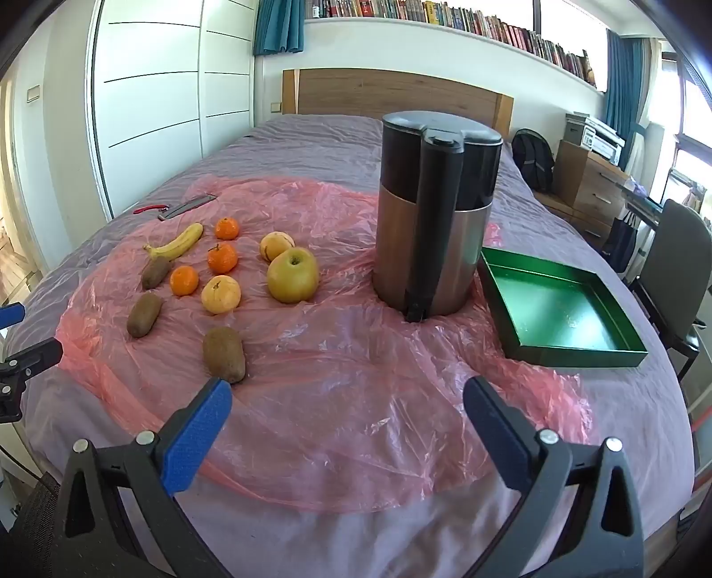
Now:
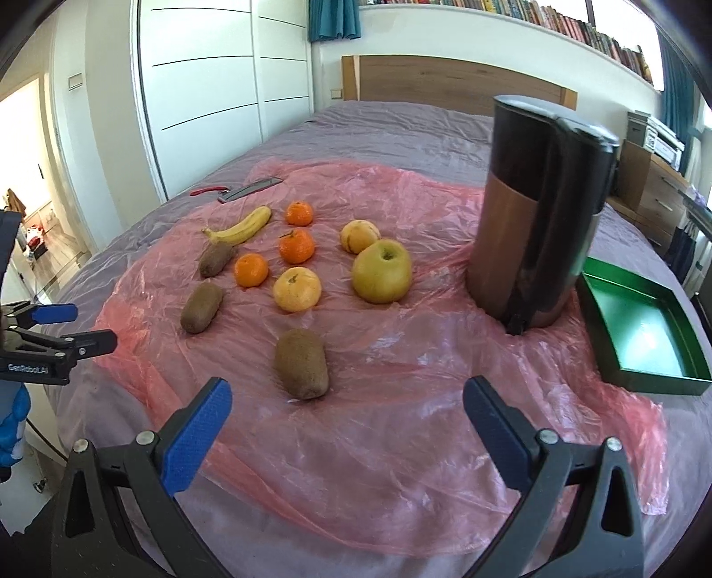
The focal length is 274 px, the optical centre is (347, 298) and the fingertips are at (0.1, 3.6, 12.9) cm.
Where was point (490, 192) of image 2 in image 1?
[382, 200]
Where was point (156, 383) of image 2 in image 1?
[109, 380]
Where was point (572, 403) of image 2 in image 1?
[470, 378]
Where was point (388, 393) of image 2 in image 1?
[294, 375]
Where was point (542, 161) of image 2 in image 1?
[418, 169]
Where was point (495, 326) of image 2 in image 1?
[395, 316]
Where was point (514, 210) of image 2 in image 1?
[402, 213]
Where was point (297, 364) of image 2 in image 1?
[219, 355]
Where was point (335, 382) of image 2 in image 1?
[251, 368]
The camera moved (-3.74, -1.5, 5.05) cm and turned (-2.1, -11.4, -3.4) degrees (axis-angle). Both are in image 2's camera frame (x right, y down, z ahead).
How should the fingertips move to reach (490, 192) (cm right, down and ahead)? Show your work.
Same point in image 1: (382, 200)
Lens distortion: too large to triangulate
Depth by eye ≈ 23.4 cm
Right of the camera ≈ 14.3 cm
Down from the camera ≈ -10.7 cm
From the fingertips = (right, down, depth) - fingertips = (14.3, -10.7, 23.4) - (0.1, 3.6, 12.9) = (14.2, -14.3, 10.5) cm
Would the fingertips close on that exact spot? no
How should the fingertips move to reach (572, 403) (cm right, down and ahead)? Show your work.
Same point in image 1: (470, 378)
Lens distortion: too large to triangulate
Depth by eye ≈ 16.8 cm
Right of the camera ≈ 20.0 cm
Down from the camera ≈ 9.4 cm
From the fingertips = (right, down, depth) - fingertips = (20.0, 9.4, 16.8) - (0.1, 3.6, 12.9) = (19.9, 5.8, 3.9) cm
Would the fingertips close on that exact spot? no
